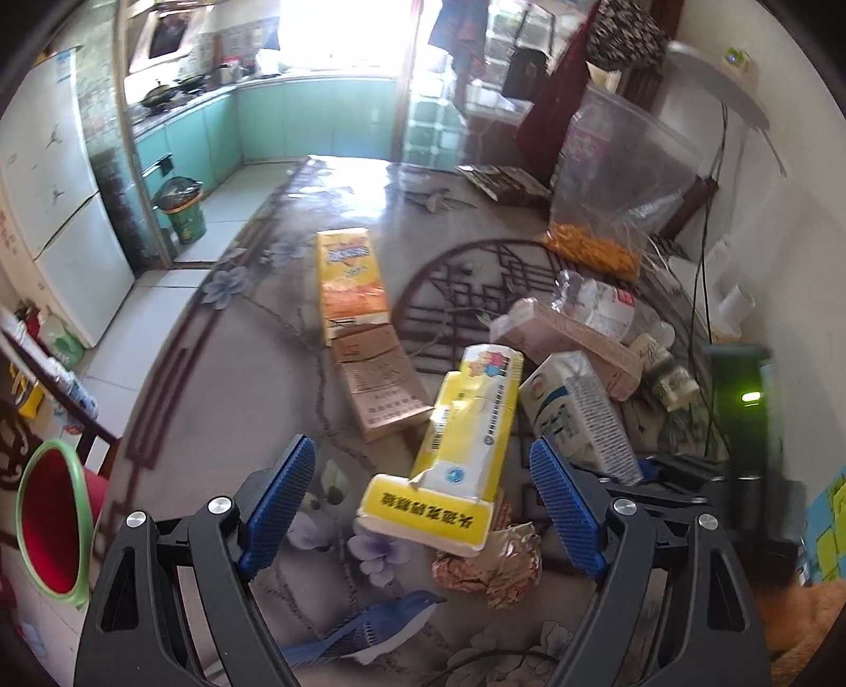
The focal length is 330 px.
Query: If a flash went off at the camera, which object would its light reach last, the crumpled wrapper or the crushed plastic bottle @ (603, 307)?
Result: The crushed plastic bottle.
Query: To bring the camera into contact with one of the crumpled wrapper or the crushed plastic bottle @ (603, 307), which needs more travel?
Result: The crushed plastic bottle.
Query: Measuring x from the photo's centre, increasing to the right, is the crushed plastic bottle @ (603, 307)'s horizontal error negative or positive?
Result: Positive.
